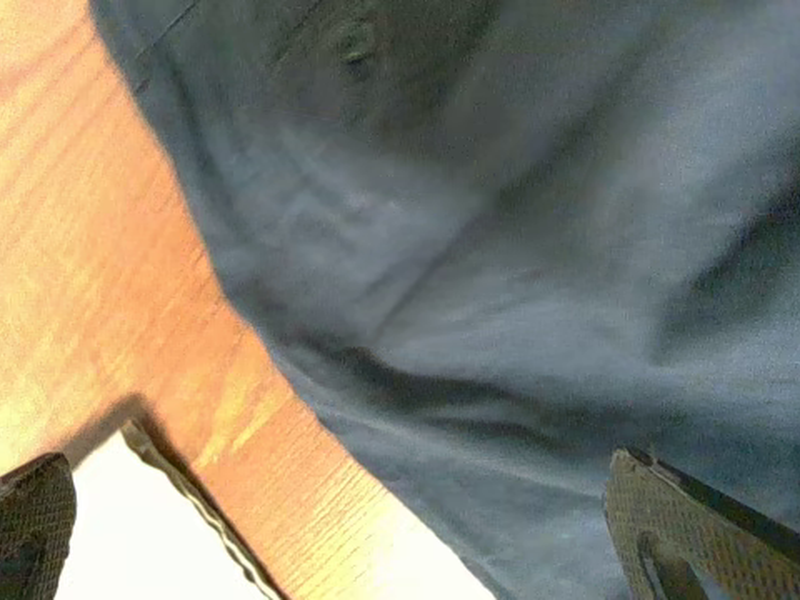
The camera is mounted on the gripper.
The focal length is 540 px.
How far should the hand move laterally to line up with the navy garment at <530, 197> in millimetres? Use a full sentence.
To be in line with the navy garment at <530, 197>, the fingertips should slide 61 millimeters to the right.

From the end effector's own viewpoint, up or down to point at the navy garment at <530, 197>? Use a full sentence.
In the gripper's camera frame, the direction toward the navy garment at <530, 197> is up.

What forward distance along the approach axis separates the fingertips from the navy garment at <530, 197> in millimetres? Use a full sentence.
The axial distance from the jaws to the navy garment at <530, 197> is 97 millimeters.

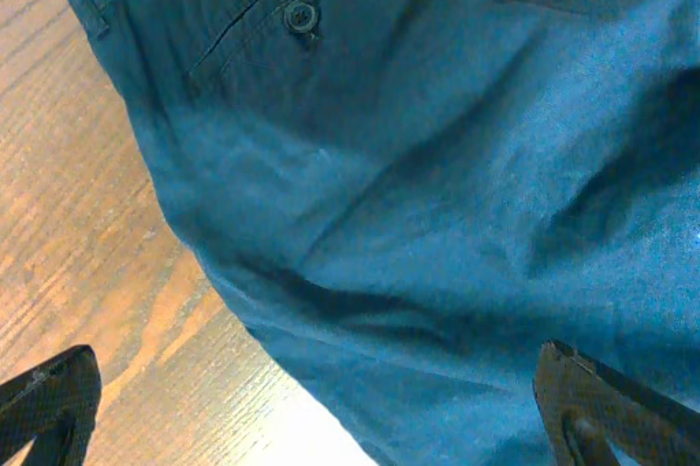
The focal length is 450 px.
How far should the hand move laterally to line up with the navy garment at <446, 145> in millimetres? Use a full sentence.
To be in line with the navy garment at <446, 145>, the fingertips should slide 54 millimeters to the right.

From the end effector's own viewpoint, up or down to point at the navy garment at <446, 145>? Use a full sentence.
In the gripper's camera frame, the direction toward the navy garment at <446, 145> is up.

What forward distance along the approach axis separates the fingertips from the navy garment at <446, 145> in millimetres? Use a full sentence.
The axial distance from the jaws to the navy garment at <446, 145> is 107 millimeters.

